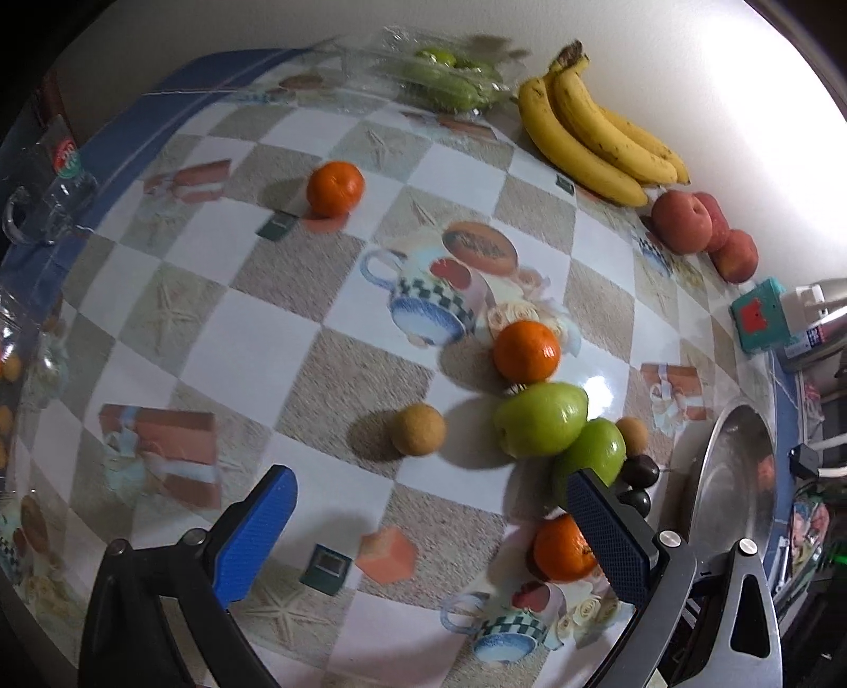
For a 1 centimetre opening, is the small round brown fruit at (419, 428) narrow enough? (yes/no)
no
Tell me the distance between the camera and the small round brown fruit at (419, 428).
about 14.3 centimetres
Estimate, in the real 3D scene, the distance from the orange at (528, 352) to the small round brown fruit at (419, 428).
about 6.5 centimetres
